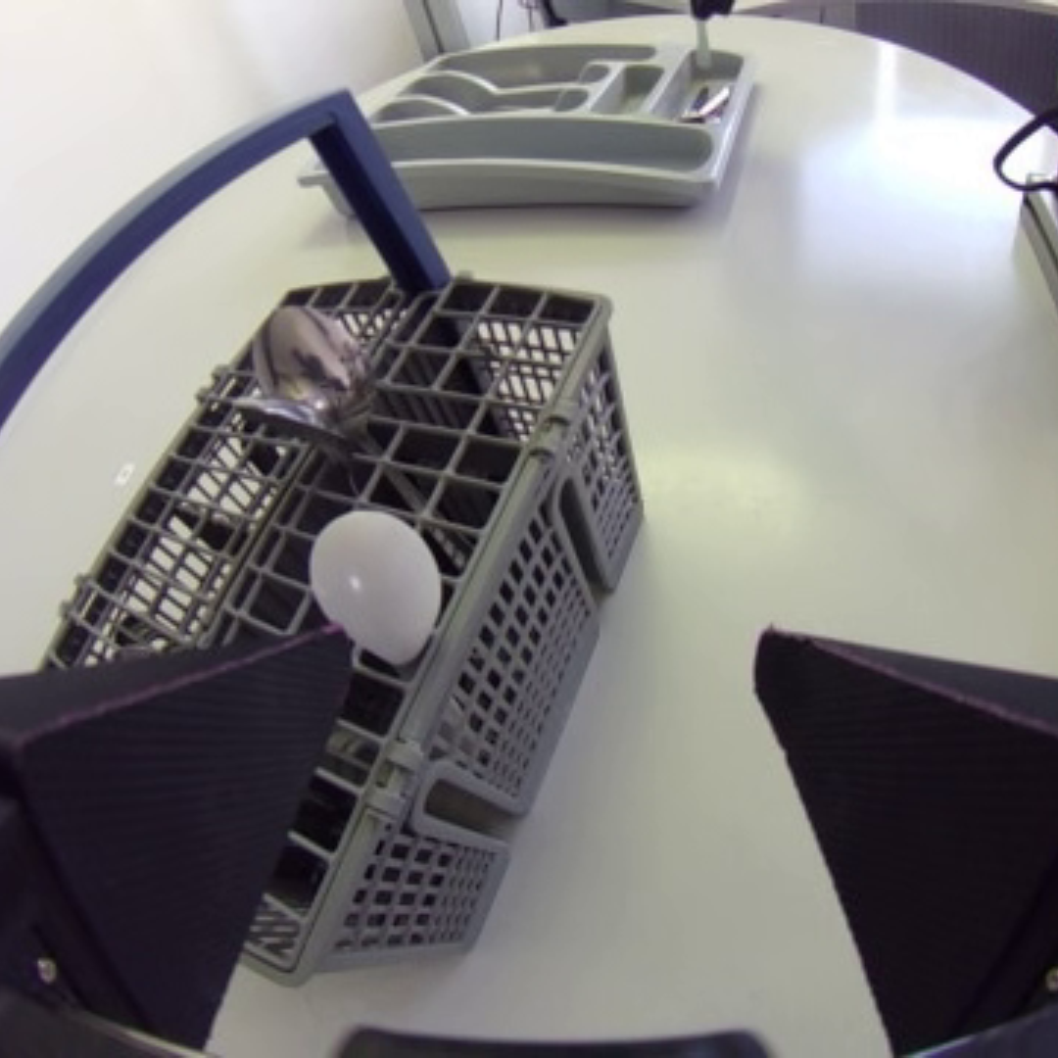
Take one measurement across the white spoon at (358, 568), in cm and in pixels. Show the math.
Actual span ≈ 3.2 cm
Opposite edges: (314, 539), (436, 621)
Span in pixels = sqrt((436 - 314)^2 + (621 - 539)^2) = 147 px
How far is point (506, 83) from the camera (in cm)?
64.6
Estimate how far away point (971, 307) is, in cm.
32.9
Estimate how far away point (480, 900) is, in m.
0.201
